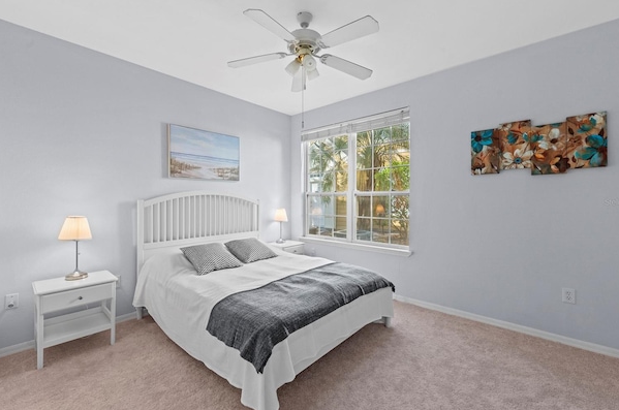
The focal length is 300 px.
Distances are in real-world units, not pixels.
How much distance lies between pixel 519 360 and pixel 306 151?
364 centimetres

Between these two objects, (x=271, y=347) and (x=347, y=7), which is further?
(x=347, y=7)

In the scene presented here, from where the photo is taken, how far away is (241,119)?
411 cm

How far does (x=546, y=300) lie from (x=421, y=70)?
254 cm

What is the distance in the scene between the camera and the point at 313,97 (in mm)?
4023

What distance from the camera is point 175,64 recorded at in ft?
10.0

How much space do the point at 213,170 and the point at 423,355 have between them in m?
3.01

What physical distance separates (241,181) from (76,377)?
104 inches

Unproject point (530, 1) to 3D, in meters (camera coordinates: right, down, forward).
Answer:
(1.56, -1.44, 2.08)

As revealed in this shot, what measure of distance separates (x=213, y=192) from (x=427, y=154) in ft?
8.49

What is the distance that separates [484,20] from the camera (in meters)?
2.30

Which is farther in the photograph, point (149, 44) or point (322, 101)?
point (322, 101)

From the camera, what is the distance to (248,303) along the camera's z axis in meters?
2.05

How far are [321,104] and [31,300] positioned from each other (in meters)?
3.82

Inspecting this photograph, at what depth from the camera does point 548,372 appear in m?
2.16

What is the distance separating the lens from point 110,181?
293 centimetres

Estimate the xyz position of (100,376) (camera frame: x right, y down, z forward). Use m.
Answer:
(-1.46, 1.20, 2.11)

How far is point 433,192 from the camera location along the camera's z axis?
335 centimetres

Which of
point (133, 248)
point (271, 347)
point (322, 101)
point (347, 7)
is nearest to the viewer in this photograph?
point (271, 347)

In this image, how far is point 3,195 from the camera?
237 centimetres

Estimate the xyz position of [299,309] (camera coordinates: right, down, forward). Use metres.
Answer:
(-0.07, 0.70, 2.02)

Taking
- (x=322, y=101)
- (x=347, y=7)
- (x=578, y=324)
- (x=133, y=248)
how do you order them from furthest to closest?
(x=322, y=101)
(x=133, y=248)
(x=578, y=324)
(x=347, y=7)
